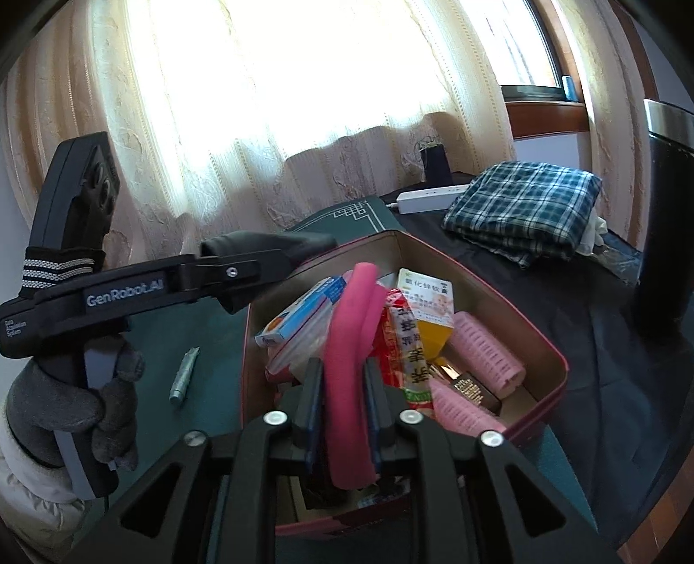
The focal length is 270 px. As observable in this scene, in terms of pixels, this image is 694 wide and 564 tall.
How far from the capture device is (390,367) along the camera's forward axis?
0.427 feet

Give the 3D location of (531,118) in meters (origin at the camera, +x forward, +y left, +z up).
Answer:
(0.569, -0.575, 0.520)

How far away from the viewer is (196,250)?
56.1cm

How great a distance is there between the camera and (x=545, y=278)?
222 millimetres

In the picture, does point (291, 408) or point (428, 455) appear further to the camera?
point (291, 408)

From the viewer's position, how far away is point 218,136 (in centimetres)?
45.2

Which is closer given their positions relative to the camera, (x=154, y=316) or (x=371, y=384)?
(x=371, y=384)

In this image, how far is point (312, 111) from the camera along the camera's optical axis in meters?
0.489

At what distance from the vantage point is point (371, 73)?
460 millimetres

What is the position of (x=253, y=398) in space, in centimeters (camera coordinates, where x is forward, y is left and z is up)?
(17.0, 6.7, -8.2)

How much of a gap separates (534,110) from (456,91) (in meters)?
0.412

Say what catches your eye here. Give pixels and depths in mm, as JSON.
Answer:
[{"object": "pink foam roller", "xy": [351, 349], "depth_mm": 113}, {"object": "silver tube", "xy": [183, 375], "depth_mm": 277}]

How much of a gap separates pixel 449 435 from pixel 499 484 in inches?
1.05

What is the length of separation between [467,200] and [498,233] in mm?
98

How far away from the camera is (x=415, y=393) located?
11.9 centimetres

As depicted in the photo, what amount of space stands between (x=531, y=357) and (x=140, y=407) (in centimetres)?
44.7

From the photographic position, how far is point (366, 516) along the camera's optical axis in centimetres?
8.4

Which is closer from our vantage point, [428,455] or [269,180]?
[428,455]
